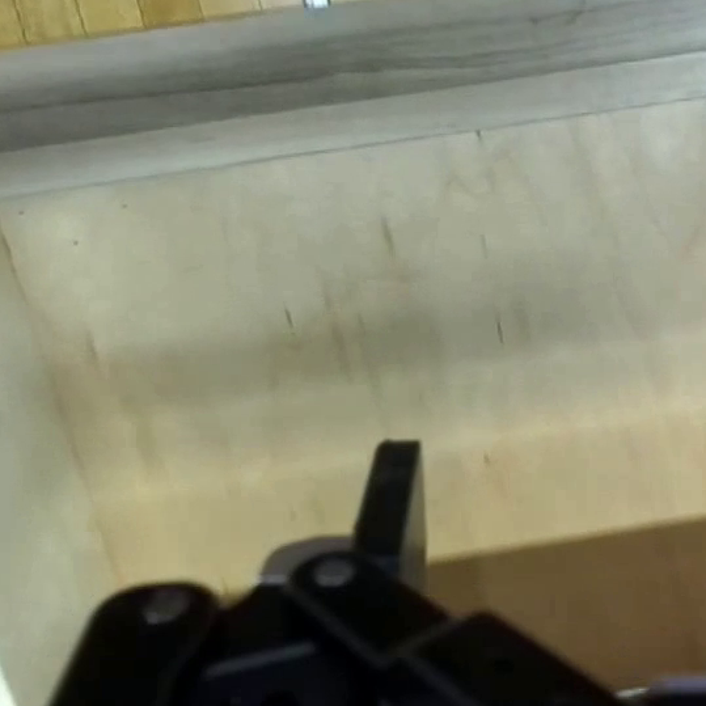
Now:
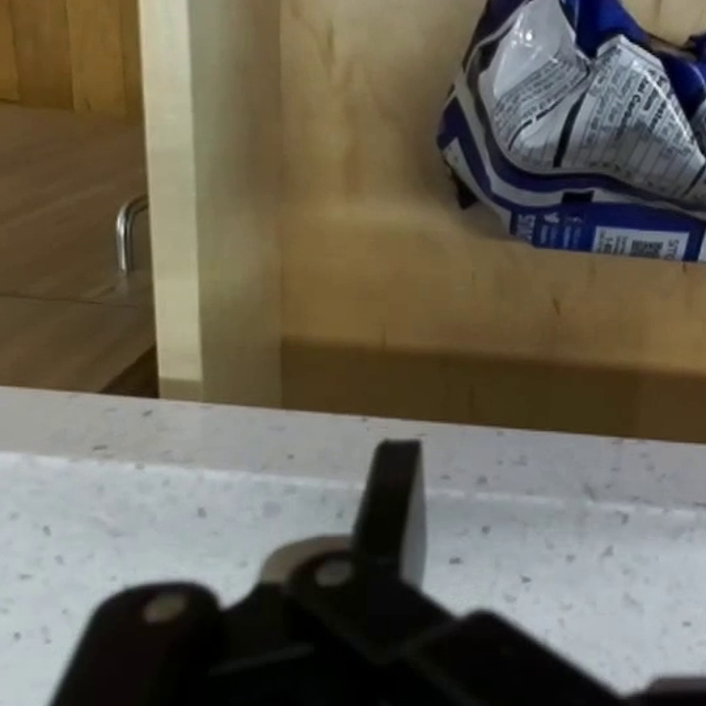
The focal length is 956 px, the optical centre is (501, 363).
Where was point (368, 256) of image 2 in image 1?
[187, 519]
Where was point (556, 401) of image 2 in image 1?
hidden
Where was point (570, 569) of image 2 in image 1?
out of view
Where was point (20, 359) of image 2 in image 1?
out of view
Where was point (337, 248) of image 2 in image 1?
[154, 519]
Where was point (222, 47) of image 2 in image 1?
out of view
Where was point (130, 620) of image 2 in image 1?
on the gripper
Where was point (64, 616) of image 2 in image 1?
out of view
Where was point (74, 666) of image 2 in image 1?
on the gripper
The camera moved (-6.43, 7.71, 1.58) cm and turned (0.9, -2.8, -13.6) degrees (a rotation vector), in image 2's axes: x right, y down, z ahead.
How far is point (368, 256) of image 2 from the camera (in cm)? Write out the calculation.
Match in image 1: (187, 519)
Lens distortion: small
With the camera's turn undone = (187, 519) rotated by (-0.9, 2.8, 13.6) degrees = (208, 460)
Disparity in y = 460 - 256 = 204 px
Pixels from centre = 460 - 363 = 97 px
Depth = (focal length * move down - pixels from centre * move ahead) / disparity = (956 * 7.71 - 97 * 1.58) / 204 = (7370.76 - 153.26) / 204 = 7217.5 / 204 = 35.4 cm
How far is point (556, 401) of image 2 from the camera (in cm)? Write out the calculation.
Match in image 1: hidden, so can't triangulate
Depth: about 37.0 cm
